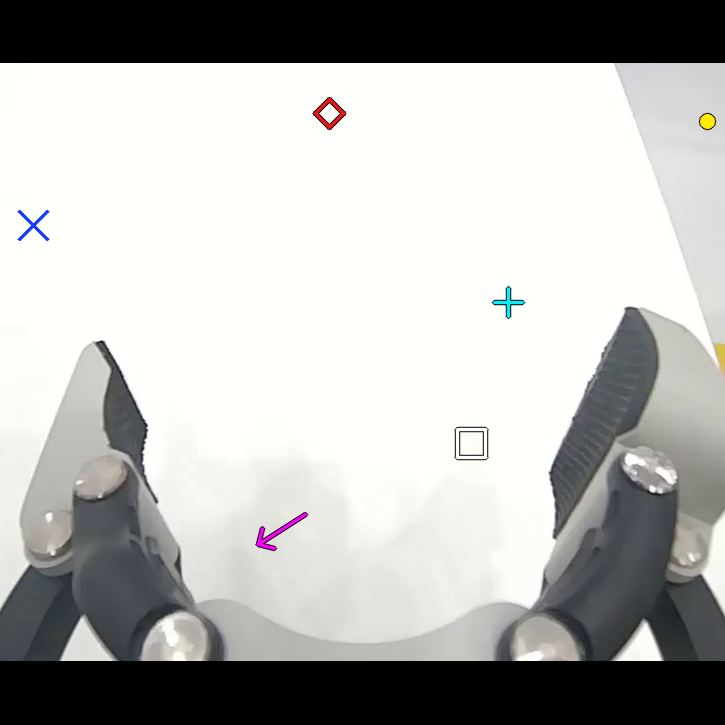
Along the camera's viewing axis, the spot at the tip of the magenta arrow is 181 mm out.
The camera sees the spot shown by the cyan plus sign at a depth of 237 mm.
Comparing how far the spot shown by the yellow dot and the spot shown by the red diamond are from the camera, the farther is the spot shown by the yellow dot.
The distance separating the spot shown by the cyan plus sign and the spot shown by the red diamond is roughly 160 mm.
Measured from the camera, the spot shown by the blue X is 231 mm away.
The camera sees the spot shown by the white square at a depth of 204 mm.
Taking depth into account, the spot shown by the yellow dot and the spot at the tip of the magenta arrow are 1857 mm apart.
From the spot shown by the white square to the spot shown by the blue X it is 221 mm.
